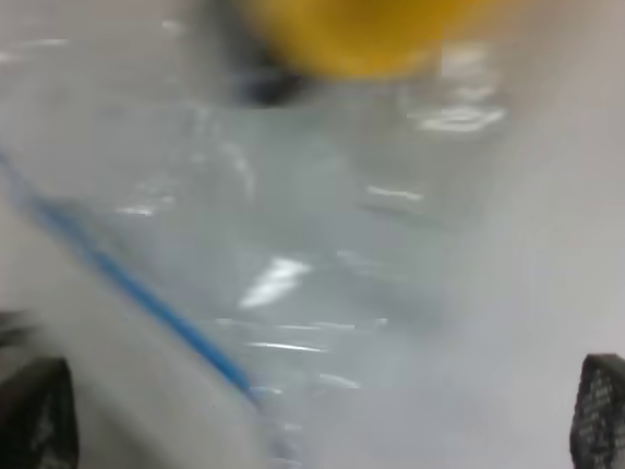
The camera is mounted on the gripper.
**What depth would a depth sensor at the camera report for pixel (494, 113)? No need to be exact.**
200 mm

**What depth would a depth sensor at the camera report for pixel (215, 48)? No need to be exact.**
289 mm

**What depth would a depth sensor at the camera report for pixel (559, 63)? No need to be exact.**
183 mm

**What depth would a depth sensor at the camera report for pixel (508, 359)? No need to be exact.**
211 mm

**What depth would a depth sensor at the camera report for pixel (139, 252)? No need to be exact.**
374 mm

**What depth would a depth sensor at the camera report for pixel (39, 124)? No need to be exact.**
438 mm

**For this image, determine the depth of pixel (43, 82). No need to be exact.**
420 mm

